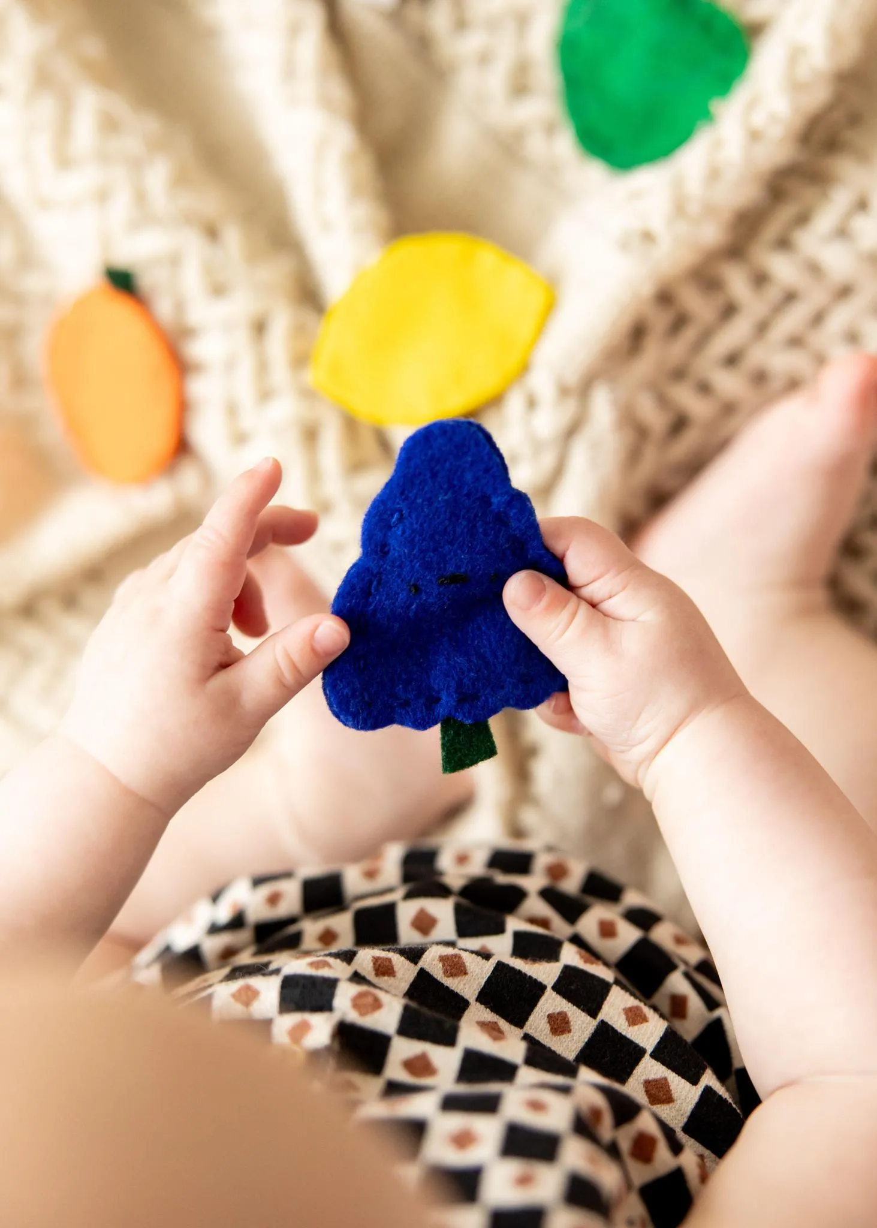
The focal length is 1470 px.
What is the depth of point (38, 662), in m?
0.522
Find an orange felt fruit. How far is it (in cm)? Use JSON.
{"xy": [114, 385], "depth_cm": 50.3}
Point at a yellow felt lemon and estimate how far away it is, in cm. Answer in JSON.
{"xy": [429, 331], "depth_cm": 48.3}
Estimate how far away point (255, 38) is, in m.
0.493
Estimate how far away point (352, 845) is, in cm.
48.3
